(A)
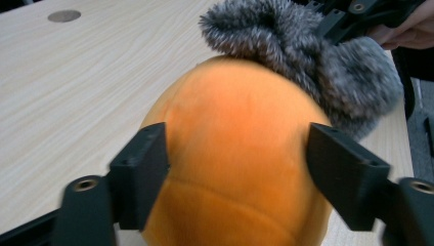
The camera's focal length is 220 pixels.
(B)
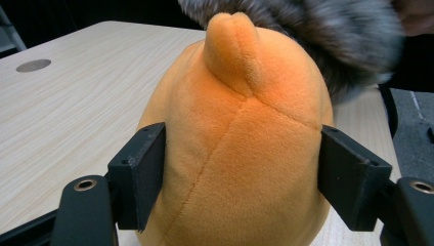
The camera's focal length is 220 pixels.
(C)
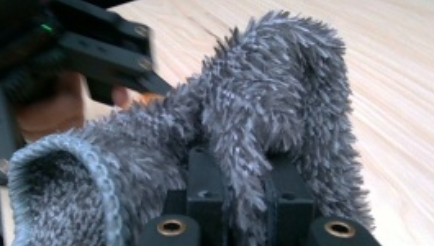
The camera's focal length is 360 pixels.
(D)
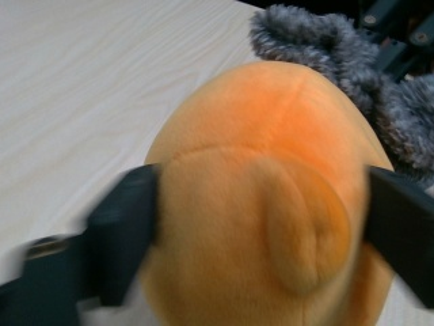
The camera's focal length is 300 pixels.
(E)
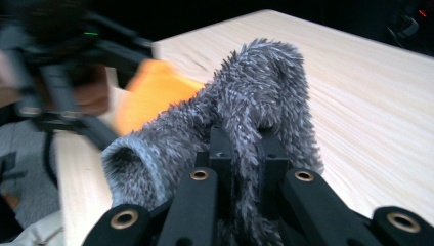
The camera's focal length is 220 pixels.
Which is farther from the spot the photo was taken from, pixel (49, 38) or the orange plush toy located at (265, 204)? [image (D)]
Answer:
Pixel (49, 38).
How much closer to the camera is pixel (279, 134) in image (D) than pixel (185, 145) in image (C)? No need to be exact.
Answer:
2cm.
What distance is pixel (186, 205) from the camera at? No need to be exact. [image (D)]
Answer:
About 8cm.
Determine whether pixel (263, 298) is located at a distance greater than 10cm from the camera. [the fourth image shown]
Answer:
No.
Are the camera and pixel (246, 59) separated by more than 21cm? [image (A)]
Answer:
No.
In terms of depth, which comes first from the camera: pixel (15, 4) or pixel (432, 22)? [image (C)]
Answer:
Pixel (15, 4).
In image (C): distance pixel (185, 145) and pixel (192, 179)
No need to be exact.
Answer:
About 2cm.
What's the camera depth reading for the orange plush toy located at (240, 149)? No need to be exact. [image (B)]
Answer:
About 7cm.
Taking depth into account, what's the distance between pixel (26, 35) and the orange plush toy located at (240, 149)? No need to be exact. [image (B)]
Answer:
About 211cm.
